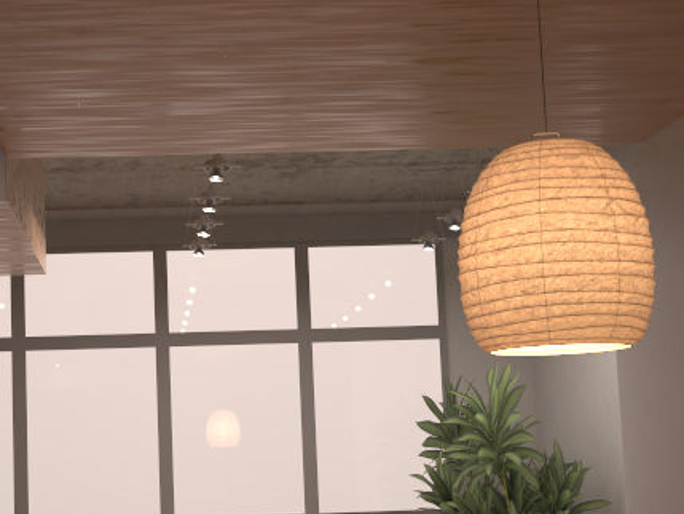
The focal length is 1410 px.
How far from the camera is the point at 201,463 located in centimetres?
985

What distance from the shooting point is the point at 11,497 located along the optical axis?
379 inches

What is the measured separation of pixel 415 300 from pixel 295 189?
1.29 meters

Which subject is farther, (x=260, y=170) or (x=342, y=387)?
(x=342, y=387)

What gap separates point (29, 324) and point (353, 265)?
2.36m

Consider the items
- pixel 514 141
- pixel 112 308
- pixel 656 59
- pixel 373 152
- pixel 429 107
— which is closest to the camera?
pixel 656 59

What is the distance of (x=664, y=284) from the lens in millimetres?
5689

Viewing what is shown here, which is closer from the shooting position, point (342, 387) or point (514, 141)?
point (514, 141)

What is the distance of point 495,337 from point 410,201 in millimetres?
7381

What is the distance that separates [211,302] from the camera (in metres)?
10.0

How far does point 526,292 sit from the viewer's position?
9.56ft

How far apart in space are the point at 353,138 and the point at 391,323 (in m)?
4.73

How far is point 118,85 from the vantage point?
461cm

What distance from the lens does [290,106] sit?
16.4 ft

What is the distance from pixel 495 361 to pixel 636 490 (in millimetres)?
4220

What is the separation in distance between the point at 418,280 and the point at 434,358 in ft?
1.88

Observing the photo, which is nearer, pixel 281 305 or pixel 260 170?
pixel 260 170

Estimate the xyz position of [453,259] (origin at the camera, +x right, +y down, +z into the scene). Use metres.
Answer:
(0.80, 0.02, 10.32)

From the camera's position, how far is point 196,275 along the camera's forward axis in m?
10.0

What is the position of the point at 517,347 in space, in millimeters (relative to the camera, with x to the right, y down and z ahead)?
(362, 188, 2970)

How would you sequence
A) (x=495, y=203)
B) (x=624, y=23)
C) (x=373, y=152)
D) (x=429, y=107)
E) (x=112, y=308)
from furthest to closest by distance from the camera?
(x=112, y=308) → (x=373, y=152) → (x=429, y=107) → (x=624, y=23) → (x=495, y=203)

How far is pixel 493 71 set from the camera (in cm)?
471

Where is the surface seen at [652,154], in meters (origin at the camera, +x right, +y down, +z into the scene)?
(1.23, -0.41, 5.79)
